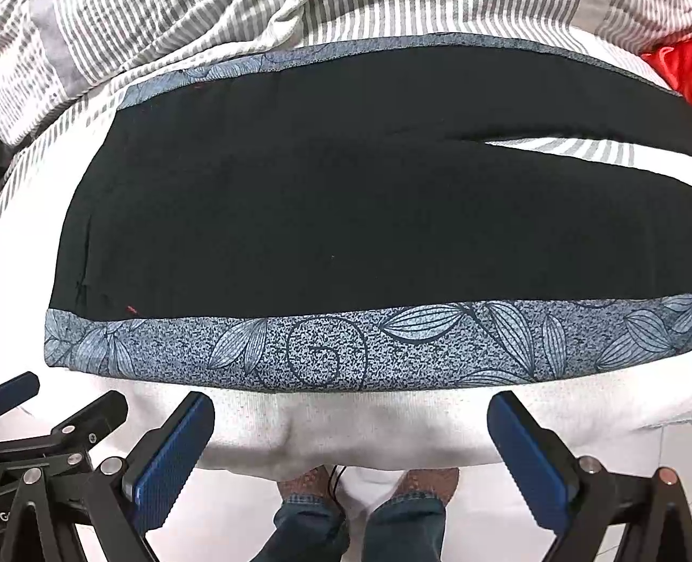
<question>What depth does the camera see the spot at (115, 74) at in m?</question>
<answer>~0.378 meters</answer>
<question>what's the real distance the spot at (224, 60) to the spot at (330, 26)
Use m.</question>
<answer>~0.149 meters</answer>
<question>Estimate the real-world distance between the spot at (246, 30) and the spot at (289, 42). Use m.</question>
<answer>~0.078 meters</answer>
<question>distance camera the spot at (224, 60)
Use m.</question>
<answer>~0.357 meters</answer>
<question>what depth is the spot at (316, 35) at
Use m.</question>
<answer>~0.356 meters</answer>
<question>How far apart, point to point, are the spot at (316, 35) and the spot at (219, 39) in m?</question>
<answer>~0.150 meters</answer>
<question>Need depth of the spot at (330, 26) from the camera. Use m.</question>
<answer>~0.347 meters</answer>
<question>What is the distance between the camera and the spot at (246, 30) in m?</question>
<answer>~0.366 meters</answer>
